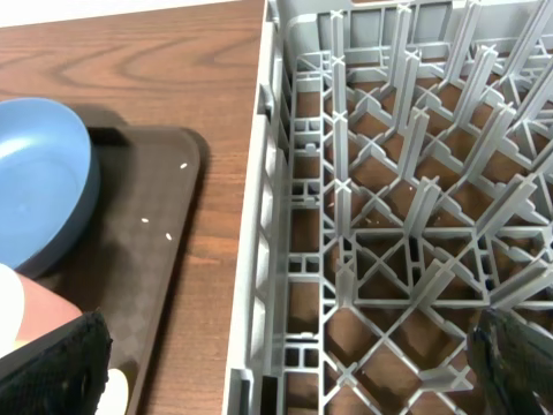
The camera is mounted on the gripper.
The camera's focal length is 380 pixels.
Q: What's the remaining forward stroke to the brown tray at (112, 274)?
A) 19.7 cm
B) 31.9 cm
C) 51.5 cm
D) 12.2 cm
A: A
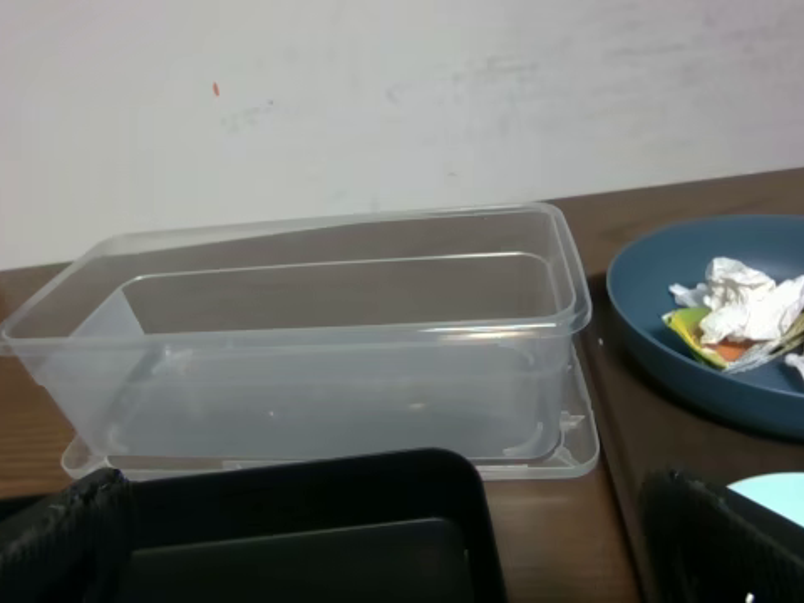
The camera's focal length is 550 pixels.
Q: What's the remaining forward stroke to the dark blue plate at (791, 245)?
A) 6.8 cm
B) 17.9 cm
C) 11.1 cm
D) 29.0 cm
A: D
